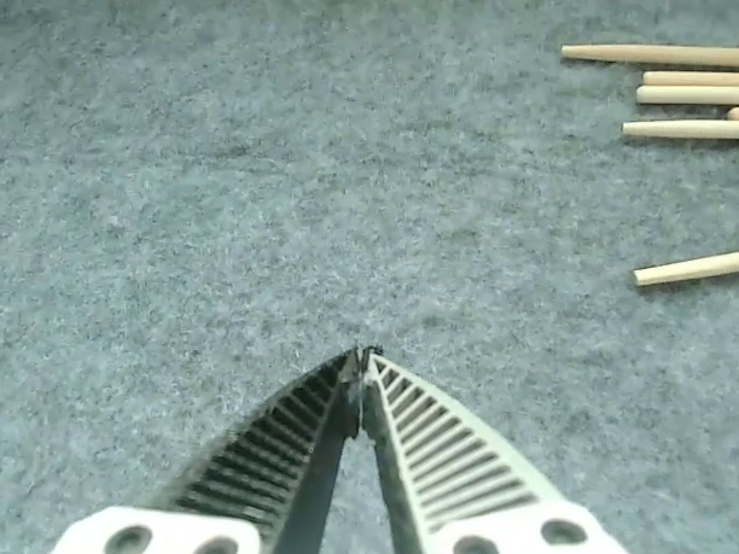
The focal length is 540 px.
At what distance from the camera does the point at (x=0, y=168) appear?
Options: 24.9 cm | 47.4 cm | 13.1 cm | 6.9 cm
24.9 cm
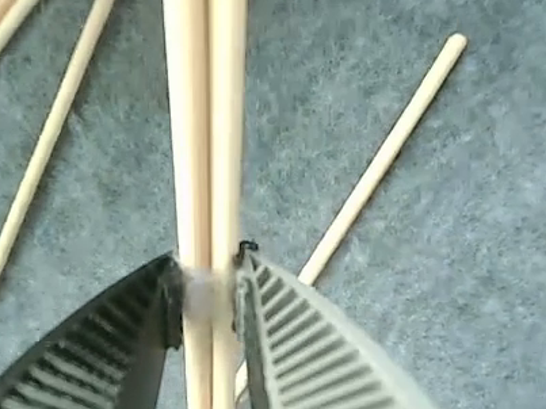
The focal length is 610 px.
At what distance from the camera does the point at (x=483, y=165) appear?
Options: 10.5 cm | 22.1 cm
22.1 cm
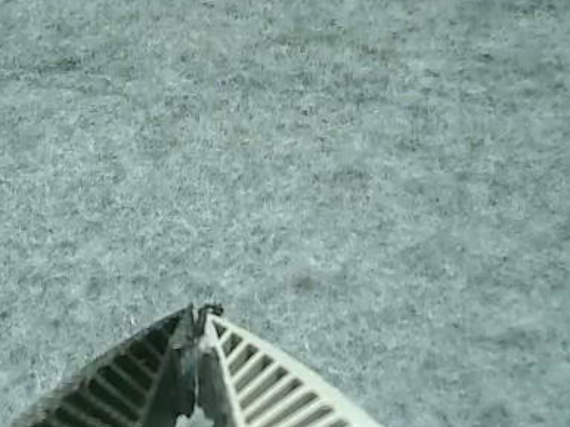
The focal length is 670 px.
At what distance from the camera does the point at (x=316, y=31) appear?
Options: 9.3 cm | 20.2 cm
20.2 cm
